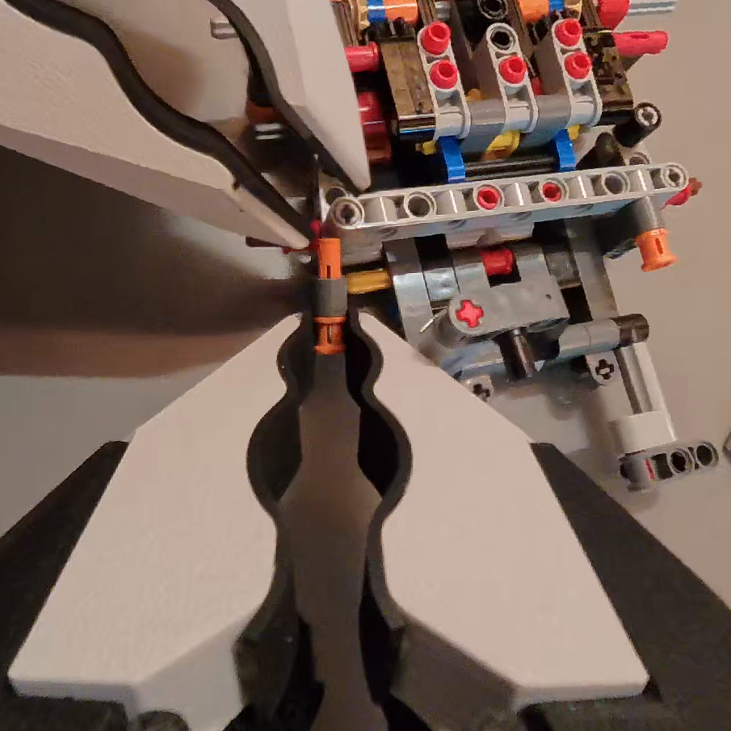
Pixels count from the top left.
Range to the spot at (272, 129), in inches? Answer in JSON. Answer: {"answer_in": 6.0}
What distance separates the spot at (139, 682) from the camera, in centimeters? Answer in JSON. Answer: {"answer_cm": 6.1}
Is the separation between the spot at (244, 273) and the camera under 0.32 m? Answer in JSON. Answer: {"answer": true}
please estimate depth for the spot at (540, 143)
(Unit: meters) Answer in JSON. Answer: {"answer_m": 0.153}
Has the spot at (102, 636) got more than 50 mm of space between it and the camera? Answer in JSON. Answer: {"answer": true}
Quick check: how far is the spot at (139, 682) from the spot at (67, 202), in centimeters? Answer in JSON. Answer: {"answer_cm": 12.2}
